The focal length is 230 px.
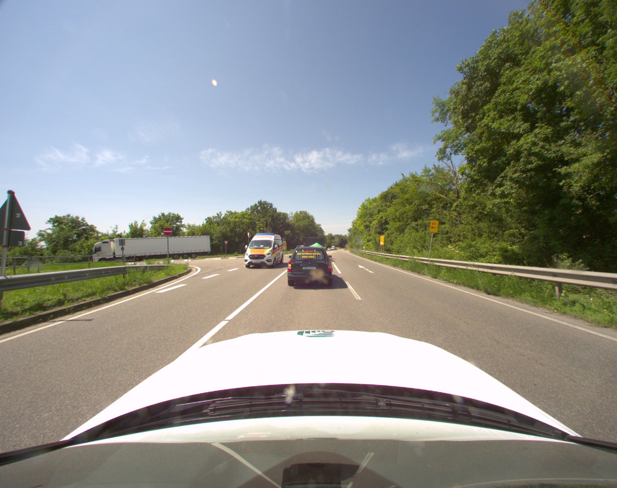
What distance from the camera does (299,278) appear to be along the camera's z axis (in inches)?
313

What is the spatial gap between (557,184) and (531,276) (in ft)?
10.7

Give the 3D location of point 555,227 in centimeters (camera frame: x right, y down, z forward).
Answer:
(917, -57, 874)

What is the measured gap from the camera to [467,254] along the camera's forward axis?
41.6 feet

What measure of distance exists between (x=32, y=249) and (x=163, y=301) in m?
59.3

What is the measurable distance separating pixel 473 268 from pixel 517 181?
3790mm

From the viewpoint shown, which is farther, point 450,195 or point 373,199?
point 373,199

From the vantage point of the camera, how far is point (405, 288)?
25.8 ft

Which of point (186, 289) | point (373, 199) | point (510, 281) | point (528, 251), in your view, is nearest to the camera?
point (510, 281)

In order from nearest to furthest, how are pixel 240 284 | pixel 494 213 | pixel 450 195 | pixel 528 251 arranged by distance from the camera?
pixel 240 284
pixel 528 251
pixel 494 213
pixel 450 195

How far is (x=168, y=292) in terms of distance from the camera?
298 inches

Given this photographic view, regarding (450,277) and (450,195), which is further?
(450,195)

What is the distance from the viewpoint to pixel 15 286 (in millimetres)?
4943

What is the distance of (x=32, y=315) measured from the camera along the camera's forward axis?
4.77 m

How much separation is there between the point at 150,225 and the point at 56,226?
16.5 metres

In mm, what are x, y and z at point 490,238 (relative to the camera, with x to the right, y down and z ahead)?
(9780, -223, 12736)

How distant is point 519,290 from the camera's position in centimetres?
613

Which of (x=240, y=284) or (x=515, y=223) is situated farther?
(x=515, y=223)

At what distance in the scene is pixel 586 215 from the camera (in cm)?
833

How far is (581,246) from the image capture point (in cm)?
917

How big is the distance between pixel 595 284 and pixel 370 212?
45.3 m

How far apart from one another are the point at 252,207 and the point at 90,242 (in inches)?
1482

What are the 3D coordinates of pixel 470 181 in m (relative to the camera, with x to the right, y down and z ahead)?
(6.85, -2.62, 10.07)
